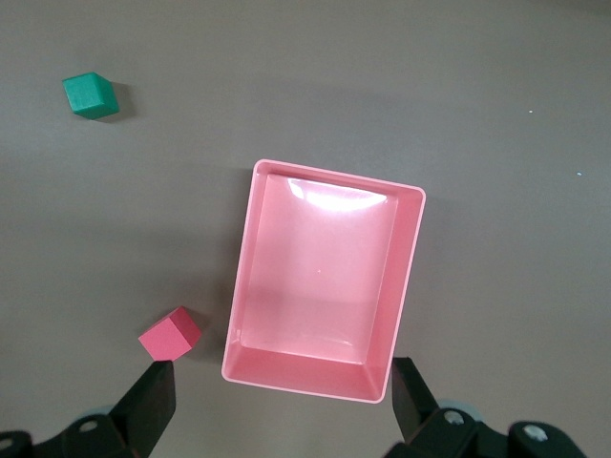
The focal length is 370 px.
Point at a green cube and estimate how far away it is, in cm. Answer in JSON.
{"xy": [90, 93], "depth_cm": 53.6}
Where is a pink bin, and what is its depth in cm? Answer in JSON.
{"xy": [329, 239], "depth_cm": 61.0}
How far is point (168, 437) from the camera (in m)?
0.646
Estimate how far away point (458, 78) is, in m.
0.589
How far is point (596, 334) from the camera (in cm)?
64.0
